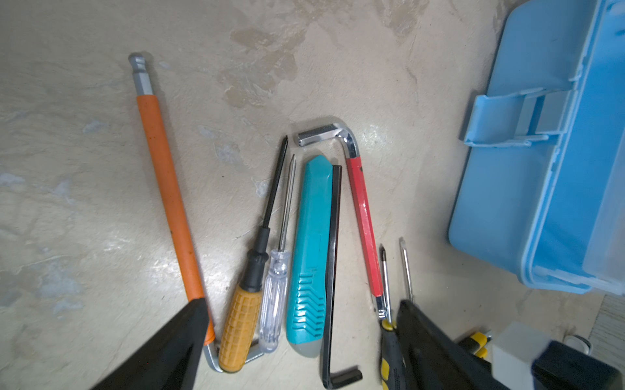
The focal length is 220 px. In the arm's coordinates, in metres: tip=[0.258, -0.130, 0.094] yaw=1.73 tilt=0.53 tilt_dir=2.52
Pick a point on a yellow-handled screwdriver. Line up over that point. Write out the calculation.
Yellow-handled screwdriver: at (242, 318)
Spot straight below the gripper: (262, 255)
Gap right in the image: about -0.015 m
Gap up in the image: about -0.039 m
Image right, in the arm's axes = (cos(yaw), sin(yaw)) = (cos(1.73), sin(1.73)) = (-0.159, 0.987)
Image up, in the arm's axes = (-sin(yaw), cos(yaw)) = (-0.987, -0.159)
Move = gap right * image right + gap up * image up = -0.015 * (-0.159, 0.987) + (-0.039) * (-0.987, -0.159) = (0.041, -0.009) m
Target = tip + move = (0.258, -0.130) + (0.041, -0.009) = (0.299, -0.139) m
Distance to move = sqrt(0.041^2 + (-0.009)^2) = 0.042 m
Lined up before the move (within 0.02 m)? 0.042 >= 0.02, so no
